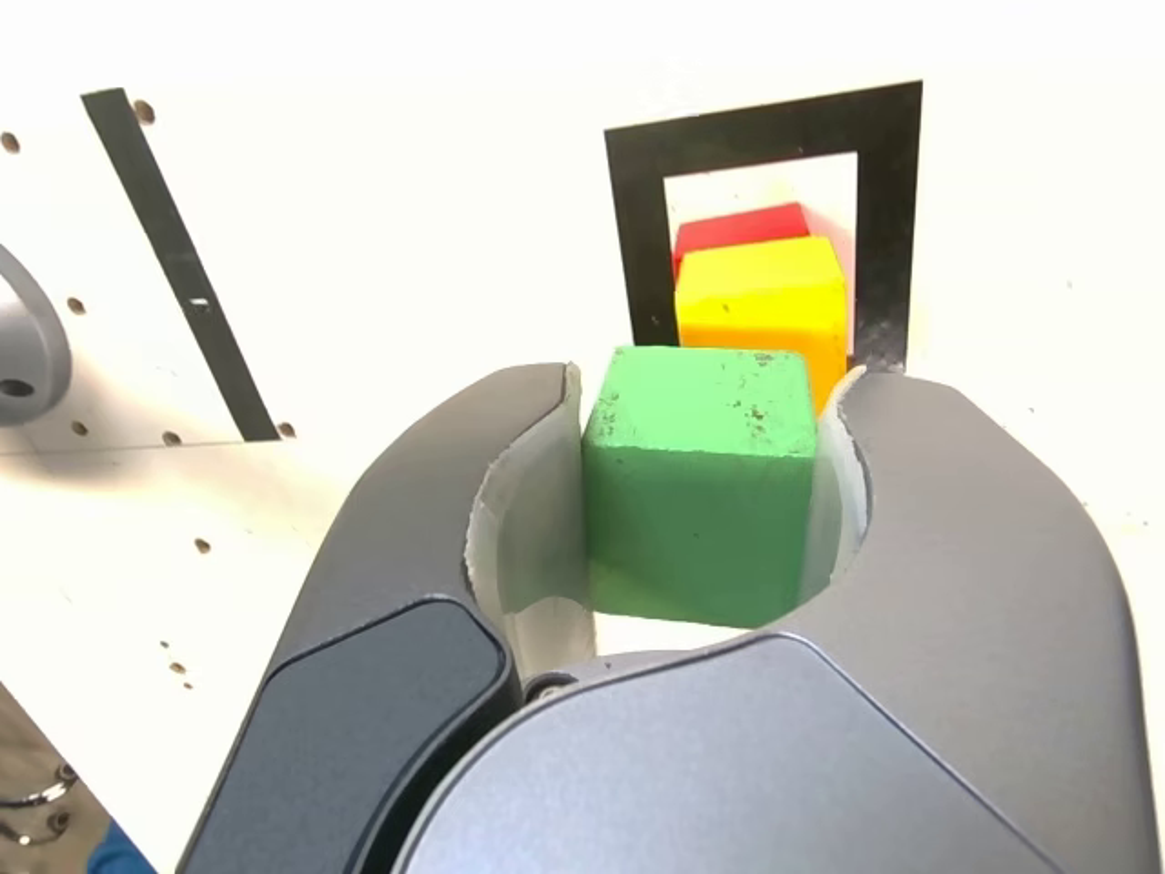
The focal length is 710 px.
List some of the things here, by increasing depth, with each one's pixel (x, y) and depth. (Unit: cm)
- yellow cube: [781, 295]; 16.6 cm
- red cube: [765, 224]; 22.7 cm

